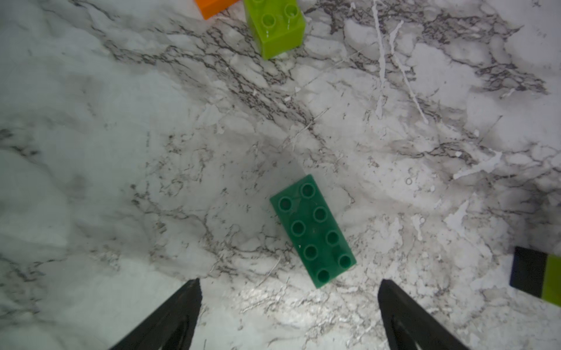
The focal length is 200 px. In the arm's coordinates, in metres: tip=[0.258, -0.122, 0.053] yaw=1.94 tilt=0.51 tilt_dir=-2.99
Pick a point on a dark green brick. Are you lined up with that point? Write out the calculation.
Dark green brick: at (313, 232)
Where the gripper would land: (279, 254)
Gap right in the picture ≈ 0.020 m
Gap up in the picture ≈ 0.019 m
Picture right, in the arm's axes = (cos(yaw), sin(yaw)) = (cos(1.94), sin(1.94)) = (-0.361, 0.933)
Picture up, in the arm's axes = (-sin(yaw), cos(yaw)) = (-0.933, -0.361)
Move = gap right * picture right + gap up * picture up = 0.020 * (-0.361, 0.933) + 0.019 * (-0.933, -0.361) = (-0.025, 0.012) m
Target = tip + move = (0.258, -0.122) + (-0.025, 0.012) = (0.233, -0.110) m
Length of the move = sqrt((-0.025)^2 + 0.012^2) = 0.028 m
Lined up (within 0.02 m)? 0.028 >= 0.02, so no
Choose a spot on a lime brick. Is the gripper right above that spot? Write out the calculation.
Lime brick: at (276, 27)
Where the gripper would land: (279, 254)
Gap right in the picture ≈ -0.002 m
Gap up in the picture ≈ 0.141 m
Picture right, in the arm's axes = (cos(yaw), sin(yaw)) = (cos(1.94), sin(1.94)) = (-0.361, 0.933)
Picture up, in the arm's axes = (-sin(yaw), cos(yaw)) = (-0.933, -0.361)
Move = gap right * picture right + gap up * picture up = -0.002 * (-0.361, 0.933) + 0.141 * (-0.933, -0.361) = (-0.131, -0.053) m
Target = tip + move = (0.258, -0.122) + (-0.131, -0.053) = (0.127, -0.175) m
Length of the move = sqrt((-0.131)^2 + (-0.053)^2) = 0.141 m
Lined up (within 0.02 m)? 0.141 >= 0.02, so no
